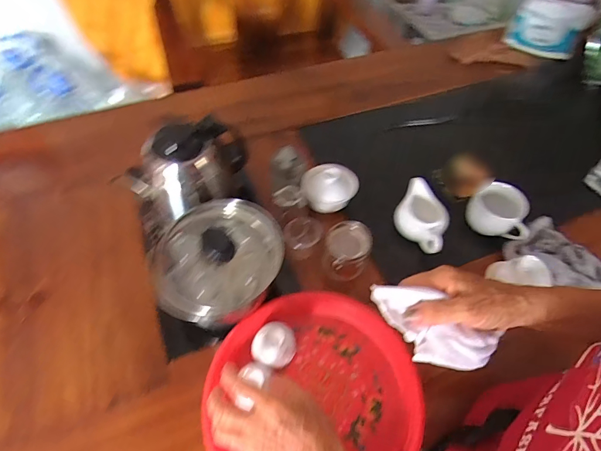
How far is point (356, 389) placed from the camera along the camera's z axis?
0.477 meters

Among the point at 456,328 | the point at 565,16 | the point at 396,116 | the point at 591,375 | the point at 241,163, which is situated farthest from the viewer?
the point at 565,16

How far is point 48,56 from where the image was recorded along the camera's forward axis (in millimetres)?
1447

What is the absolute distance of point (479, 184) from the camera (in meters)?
0.703

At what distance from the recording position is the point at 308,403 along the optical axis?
0.383 m

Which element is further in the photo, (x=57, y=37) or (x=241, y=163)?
(x=57, y=37)

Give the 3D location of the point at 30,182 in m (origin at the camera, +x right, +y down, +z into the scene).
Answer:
(-0.433, -0.069, 0.627)

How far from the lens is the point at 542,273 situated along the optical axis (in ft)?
1.692

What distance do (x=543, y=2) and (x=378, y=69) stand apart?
17.68 inches

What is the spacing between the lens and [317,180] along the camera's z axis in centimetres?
59.9

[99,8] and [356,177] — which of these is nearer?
[356,177]

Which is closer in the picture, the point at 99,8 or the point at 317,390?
the point at 317,390

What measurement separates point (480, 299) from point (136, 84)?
1.596m

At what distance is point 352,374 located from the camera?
0.489 meters

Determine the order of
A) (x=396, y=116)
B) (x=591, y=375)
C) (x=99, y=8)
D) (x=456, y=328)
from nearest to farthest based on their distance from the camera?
(x=591, y=375) < (x=456, y=328) < (x=396, y=116) < (x=99, y=8)

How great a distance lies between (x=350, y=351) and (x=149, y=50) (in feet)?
4.591

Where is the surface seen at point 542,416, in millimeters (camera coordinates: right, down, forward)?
(201, 158, 303)

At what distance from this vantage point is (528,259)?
51.9 centimetres

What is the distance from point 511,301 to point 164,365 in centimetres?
41.7

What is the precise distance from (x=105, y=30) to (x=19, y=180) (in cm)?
104.5

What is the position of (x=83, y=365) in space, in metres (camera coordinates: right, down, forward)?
(-0.279, 0.181, 0.499)

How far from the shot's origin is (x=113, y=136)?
65.5 centimetres

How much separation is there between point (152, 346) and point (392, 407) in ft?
1.061
